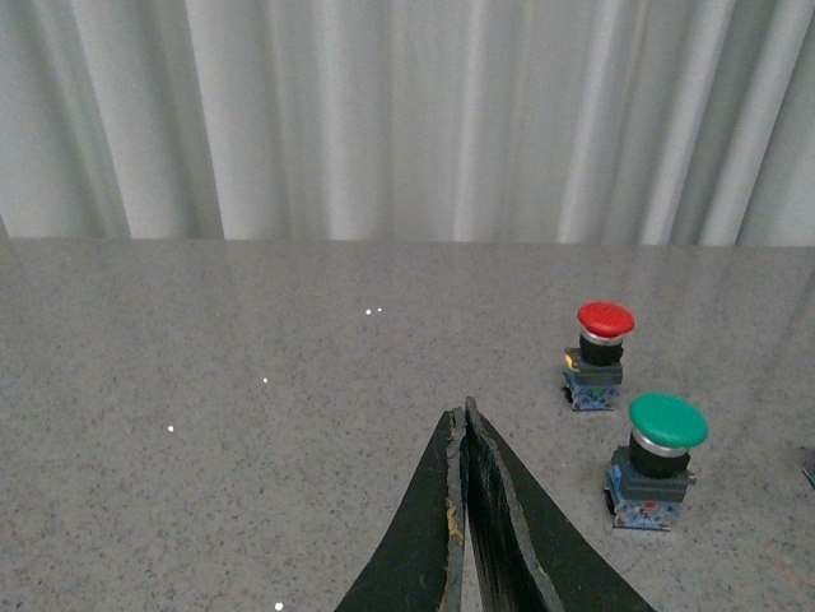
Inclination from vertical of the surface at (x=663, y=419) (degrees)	85°
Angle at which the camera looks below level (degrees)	29°
